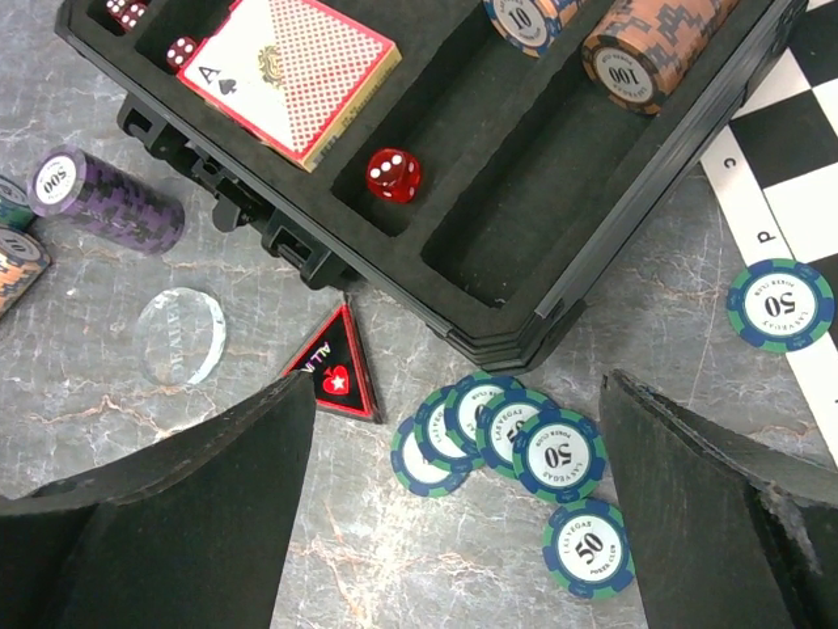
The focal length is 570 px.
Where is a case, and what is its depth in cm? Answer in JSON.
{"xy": [551, 167], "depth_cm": 23.8}
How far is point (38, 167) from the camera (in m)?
0.292
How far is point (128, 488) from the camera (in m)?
0.073
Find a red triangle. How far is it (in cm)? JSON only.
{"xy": [331, 353], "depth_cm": 28.6}
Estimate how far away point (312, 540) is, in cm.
27.6
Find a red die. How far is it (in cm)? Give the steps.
Pixel: (393, 176)
Endpoints: (367, 169), (421, 180)
Span in pixels = sqrt((421 - 367)^2 + (180 - 169)^2) = 55 px
True span: about 2.3 cm
Depth = focal length * true span / span in pixels = 570 * 2.3 / 55 = 23.8 cm
